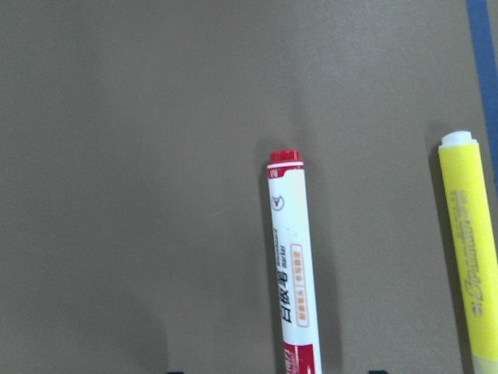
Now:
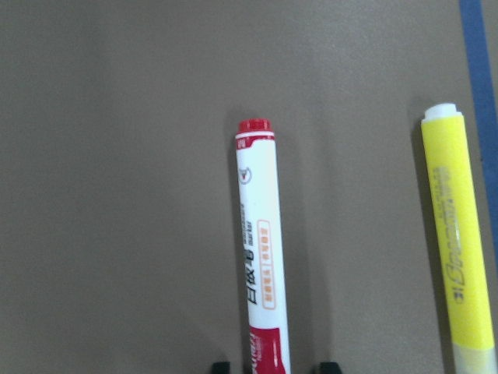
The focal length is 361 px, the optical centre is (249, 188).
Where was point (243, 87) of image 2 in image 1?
[272, 118]
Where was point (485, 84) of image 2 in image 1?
[496, 110]
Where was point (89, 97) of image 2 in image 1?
[128, 130]
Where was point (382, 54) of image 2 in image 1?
[400, 85]
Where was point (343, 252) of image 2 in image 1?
[368, 271]
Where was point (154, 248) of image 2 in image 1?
[191, 270]
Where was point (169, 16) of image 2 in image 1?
[201, 53]
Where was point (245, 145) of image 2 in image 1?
[277, 175]
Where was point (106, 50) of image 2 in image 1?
[144, 86]
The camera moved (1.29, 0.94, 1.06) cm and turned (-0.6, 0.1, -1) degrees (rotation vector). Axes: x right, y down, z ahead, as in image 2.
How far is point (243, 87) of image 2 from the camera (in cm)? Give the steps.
In image 1: (272, 118)
Lens distortion: small
With the camera's turn undone = (272, 118) rotated by (0.6, -0.1, 1) degrees = (273, 114)
Parallax in x = 273 - 243 = 30 px
Pixels from centre = 273 - 249 = 24 px
Depth = (focal length * move right - pixels from centre * move ahead) / parallax = (361 * 1.29 - 24 * 1.06) / 30 = (465.69 - 25.44) / 30 = 440.25 / 30 = 14.7 cm
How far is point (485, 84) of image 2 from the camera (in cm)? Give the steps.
In image 1: (496, 110)
Lens distortion: small
With the camera's turn undone = (496, 110) rotated by (0.6, -0.1, 1) degrees = (497, 110)
Parallax in y = 110 - 84 = 26 px
Pixels from centre = 110 - 188 = -78 px
Depth = (focal length * move down - pixels from centre * move ahead) / parallax = (361 * 0.94 - (-78) * 1.06) / 26 = (339.34 - (-82.68)) / 26 = 422.02 / 26 = 16.2 cm
